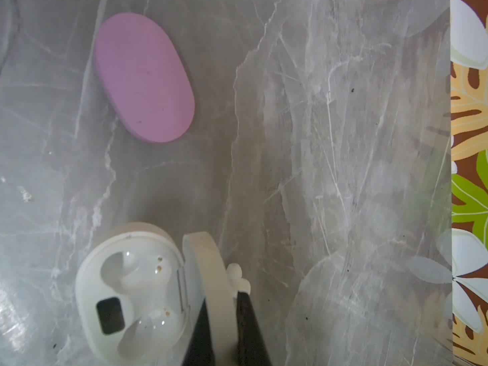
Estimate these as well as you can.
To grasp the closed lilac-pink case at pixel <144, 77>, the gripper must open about 4.1 centimeters.
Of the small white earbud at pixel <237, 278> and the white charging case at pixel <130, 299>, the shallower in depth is the white charging case.
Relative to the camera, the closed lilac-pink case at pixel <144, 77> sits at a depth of 11.1 centimeters.
